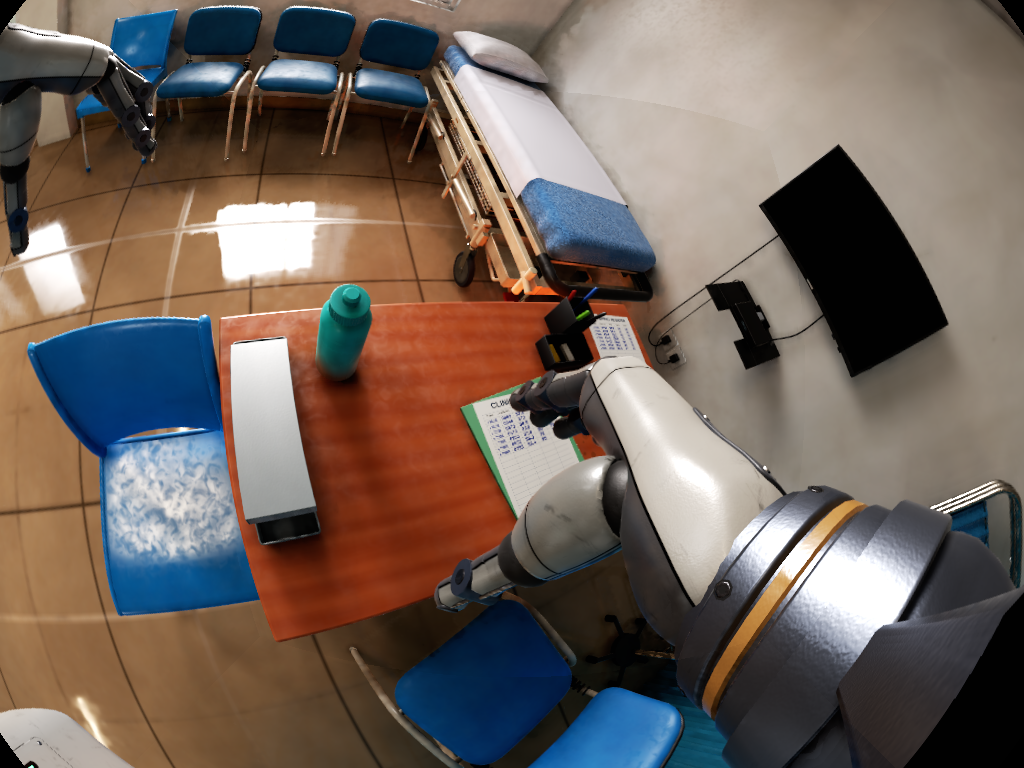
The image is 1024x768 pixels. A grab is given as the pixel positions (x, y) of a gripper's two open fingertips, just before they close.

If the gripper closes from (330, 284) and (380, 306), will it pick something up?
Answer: Yes

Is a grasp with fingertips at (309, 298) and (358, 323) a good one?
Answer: No

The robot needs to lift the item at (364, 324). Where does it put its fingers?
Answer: [[330, 287], [373, 321]]

